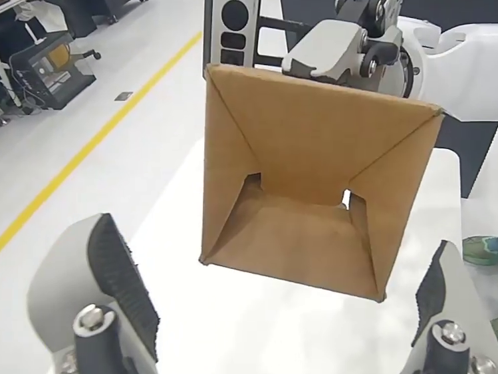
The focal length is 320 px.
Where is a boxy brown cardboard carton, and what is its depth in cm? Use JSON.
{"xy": [287, 145], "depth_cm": 12.4}
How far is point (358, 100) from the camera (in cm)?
10.1
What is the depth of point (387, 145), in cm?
11.3
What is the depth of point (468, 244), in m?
1.199
